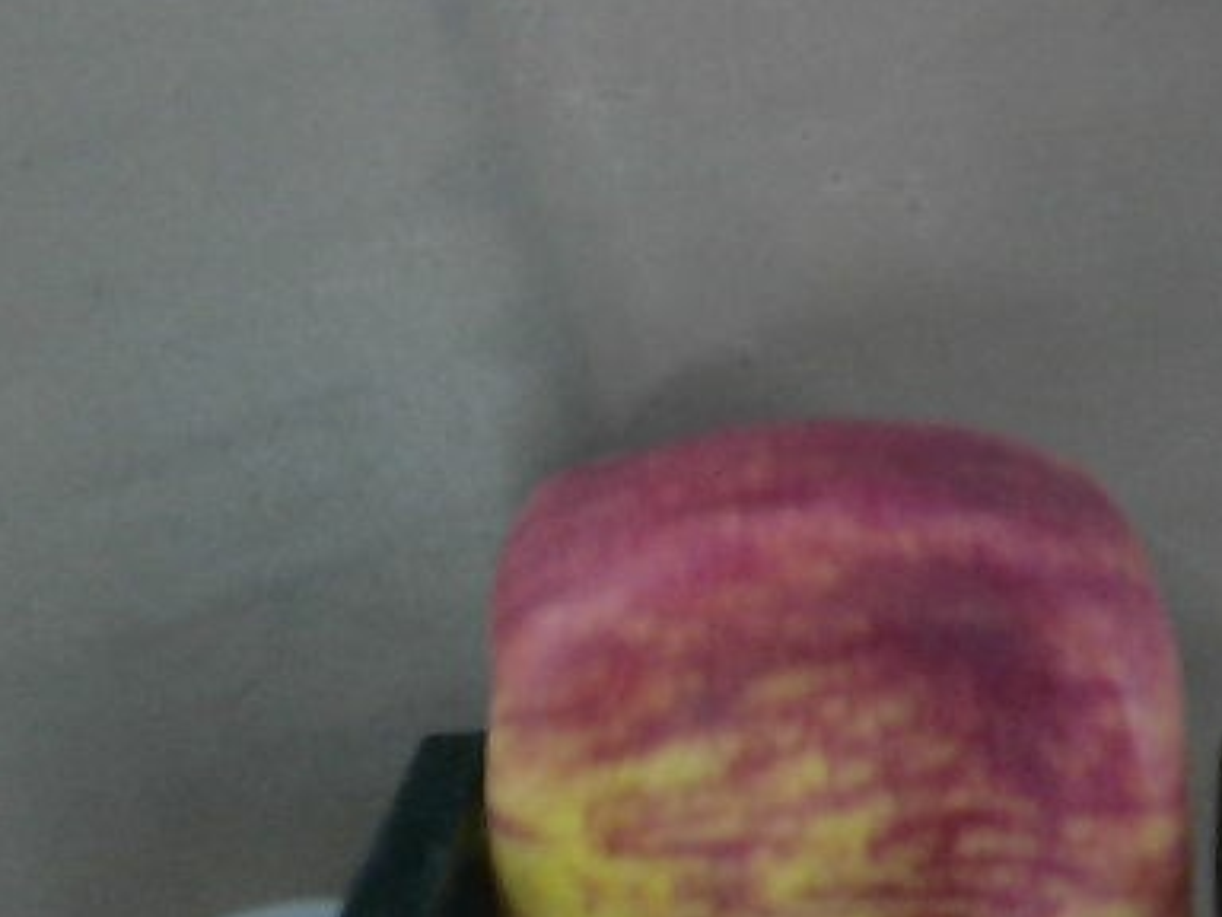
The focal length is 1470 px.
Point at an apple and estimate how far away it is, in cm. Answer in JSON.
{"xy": [838, 762], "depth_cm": 11.7}
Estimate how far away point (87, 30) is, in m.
0.17
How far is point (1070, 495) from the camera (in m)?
0.14
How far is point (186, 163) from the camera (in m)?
0.17
